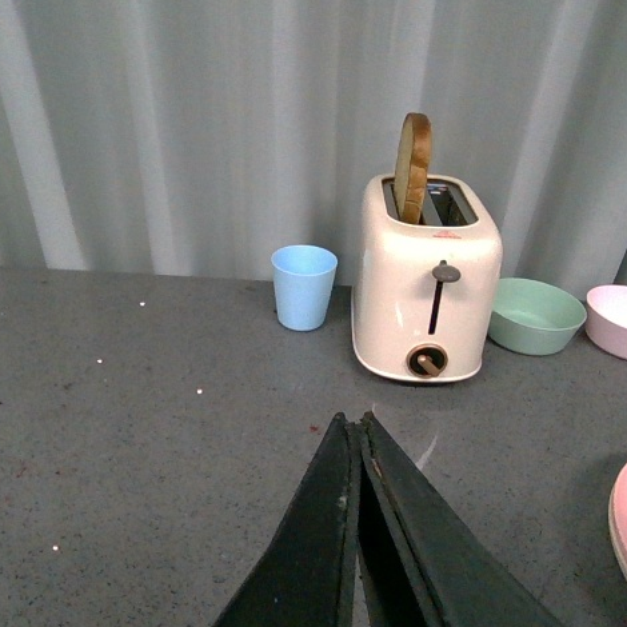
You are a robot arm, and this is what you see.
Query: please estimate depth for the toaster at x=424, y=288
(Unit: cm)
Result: 48.7
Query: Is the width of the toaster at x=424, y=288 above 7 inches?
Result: No
